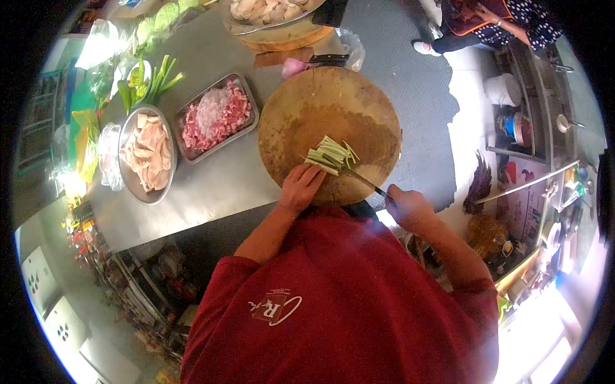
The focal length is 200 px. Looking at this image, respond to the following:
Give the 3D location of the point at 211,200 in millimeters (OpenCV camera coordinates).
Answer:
(-365, 7, 635)

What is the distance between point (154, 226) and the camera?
2.198 feet

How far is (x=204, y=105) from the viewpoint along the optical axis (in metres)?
0.440

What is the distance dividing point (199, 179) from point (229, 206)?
153 mm

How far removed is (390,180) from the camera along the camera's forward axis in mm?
1290

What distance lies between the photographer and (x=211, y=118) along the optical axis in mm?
467

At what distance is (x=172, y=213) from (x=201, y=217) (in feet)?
0.487

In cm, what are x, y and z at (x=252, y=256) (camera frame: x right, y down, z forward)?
(-12.7, 11.9, 38.1)

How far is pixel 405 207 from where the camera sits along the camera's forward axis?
14.59 inches

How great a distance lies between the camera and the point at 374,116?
44.4 cm

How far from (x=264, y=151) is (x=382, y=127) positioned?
0.309 m

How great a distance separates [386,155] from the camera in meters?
0.470

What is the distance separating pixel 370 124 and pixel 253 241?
0.391 metres

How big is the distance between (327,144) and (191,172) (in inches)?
19.38

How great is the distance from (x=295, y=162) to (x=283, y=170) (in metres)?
0.039

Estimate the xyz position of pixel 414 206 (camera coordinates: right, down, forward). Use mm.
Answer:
(207, 16, 366)

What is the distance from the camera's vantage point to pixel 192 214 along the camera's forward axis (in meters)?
0.645

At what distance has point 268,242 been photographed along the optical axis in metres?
0.408
